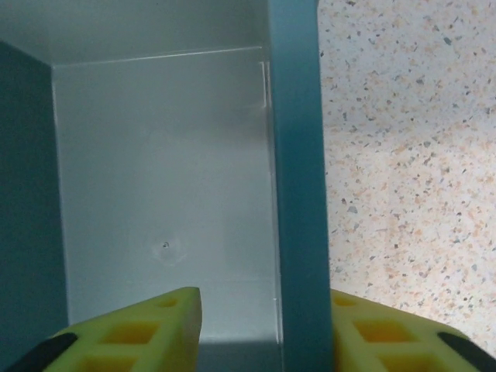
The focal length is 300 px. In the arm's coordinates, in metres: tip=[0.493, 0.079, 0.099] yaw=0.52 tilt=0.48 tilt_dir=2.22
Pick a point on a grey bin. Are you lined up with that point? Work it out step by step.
Grey bin: at (160, 120)
Going straight down, the gripper lands at: (262, 250)
Gap right in the image ≈ -0.059 m
Gap up in the image ≈ 0.078 m
Image right, in the arm's axes = (cos(yaw), sin(yaw)) = (cos(0.52), sin(0.52)) = (0.868, 0.497)
Image up, in the arm's axes = (-sin(yaw), cos(yaw)) = (-0.497, 0.868)
Move = gap right × image right + gap up × image up = -0.059 × (0.868, 0.497) + 0.078 × (-0.497, 0.868) = (-0.090, 0.038) m
Goal = tip + move = (0.493, 0.079) + (-0.090, 0.038) = (0.403, 0.117) m
Distance to move = √((-0.090)² + 0.038²) = 0.098 m
Lined up (within 0.02 m)? 0.098 ≥ 0.02, so no
